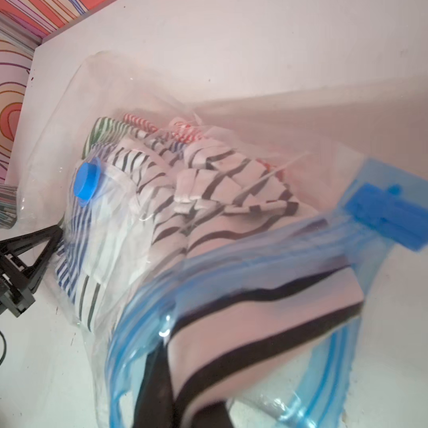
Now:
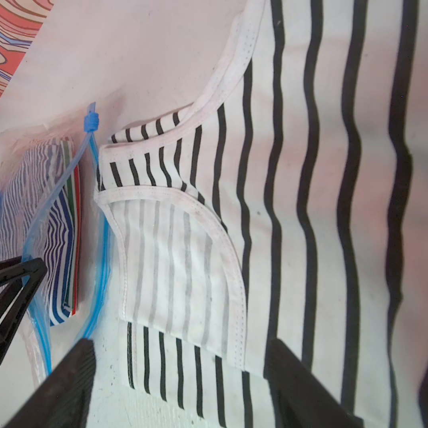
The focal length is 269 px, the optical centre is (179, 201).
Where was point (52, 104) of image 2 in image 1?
[159, 82]
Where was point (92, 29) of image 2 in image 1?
[259, 18]
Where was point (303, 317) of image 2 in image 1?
out of view
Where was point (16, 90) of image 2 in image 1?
[95, 34]
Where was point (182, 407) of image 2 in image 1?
out of view
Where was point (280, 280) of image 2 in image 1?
out of view
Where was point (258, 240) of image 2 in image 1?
out of view
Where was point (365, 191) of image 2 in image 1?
out of view
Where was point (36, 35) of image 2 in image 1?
out of view
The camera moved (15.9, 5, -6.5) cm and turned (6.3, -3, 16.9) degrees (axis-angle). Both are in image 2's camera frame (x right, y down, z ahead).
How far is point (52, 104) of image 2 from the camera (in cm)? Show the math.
Match in image 1: (159, 82)
Lens distortion: small, but non-square pixels can throw off triangulation
Depth ≈ 42.2 cm
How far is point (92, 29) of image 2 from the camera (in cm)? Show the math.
Match in image 1: (259, 18)
Lens distortion: small, but non-square pixels can throw off triangulation
Depth ≈ 34.7 cm
